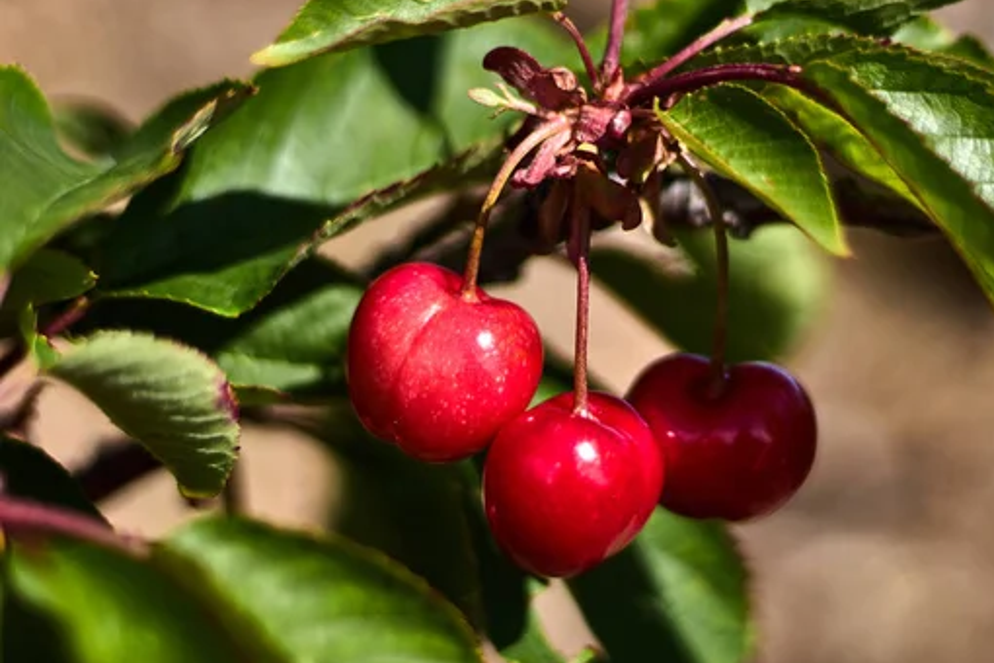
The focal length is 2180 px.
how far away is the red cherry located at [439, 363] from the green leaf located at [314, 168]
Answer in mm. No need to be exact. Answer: Approx. 51 mm
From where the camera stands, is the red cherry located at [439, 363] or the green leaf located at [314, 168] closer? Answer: The red cherry
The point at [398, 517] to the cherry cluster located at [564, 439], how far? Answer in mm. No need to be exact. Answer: Approx. 56 mm
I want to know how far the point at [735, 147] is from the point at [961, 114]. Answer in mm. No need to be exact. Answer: Approx. 23 mm
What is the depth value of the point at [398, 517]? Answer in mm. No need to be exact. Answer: Approx. 287 mm
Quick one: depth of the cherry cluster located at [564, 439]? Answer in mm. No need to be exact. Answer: Approx. 237 mm
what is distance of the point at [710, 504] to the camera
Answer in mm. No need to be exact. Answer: Approx. 259 mm
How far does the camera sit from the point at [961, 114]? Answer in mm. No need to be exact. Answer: Approx. 217 mm
